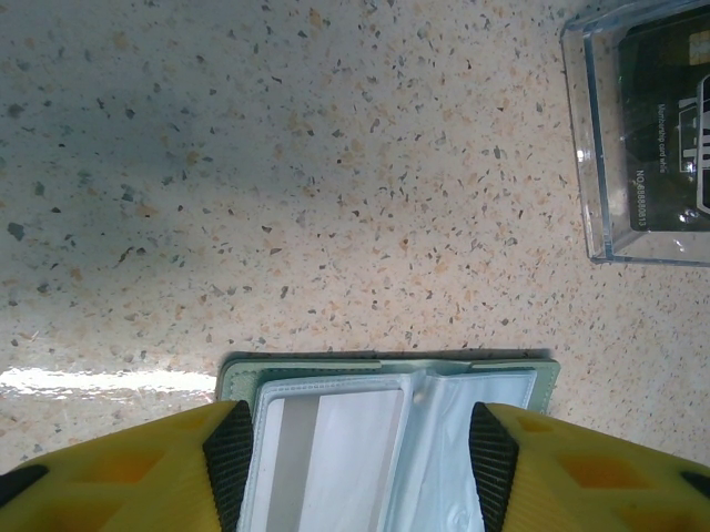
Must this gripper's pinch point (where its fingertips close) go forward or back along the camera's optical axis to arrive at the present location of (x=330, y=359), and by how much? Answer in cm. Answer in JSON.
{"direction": "forward", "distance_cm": 6.4}

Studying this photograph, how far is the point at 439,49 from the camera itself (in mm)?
145

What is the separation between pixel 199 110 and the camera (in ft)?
0.387

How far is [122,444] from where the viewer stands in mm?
70

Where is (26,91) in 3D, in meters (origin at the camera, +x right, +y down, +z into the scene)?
(-0.078, -0.041, 0.101)

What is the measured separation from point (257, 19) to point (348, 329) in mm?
102

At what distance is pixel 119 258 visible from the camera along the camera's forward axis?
4.67 inches

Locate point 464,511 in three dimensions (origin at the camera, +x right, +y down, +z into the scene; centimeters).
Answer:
(5.2, 11.6, 20.2)

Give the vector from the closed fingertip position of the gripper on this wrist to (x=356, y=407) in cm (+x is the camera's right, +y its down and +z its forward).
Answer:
(-0.1, 1.8, 6.5)

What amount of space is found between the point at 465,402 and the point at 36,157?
0.168 metres

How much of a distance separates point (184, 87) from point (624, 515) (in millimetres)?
129

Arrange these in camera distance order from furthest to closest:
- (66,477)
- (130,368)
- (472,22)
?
1. (472,22)
2. (130,368)
3. (66,477)

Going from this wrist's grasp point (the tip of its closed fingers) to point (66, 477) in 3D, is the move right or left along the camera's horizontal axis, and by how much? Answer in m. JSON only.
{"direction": "left", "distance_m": 0.042}

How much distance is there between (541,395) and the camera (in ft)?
0.689

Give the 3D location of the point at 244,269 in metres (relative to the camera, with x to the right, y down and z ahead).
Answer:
(-0.034, 0.001, 0.135)

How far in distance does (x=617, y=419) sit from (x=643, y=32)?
209 mm

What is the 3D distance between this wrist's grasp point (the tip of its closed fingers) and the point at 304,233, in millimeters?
67

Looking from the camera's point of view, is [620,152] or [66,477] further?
[620,152]

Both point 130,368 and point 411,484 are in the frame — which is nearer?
point 130,368

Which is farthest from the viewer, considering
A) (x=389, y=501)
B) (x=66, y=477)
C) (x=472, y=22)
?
(x=389, y=501)

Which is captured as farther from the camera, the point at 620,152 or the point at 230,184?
the point at 620,152

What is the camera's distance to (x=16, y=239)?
107 mm

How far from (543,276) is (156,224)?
0.527 feet

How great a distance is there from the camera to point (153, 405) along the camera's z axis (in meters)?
0.133

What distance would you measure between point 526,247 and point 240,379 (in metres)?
0.129

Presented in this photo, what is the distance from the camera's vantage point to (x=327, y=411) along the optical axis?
15.3 centimetres

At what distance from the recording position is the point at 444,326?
0.177 meters
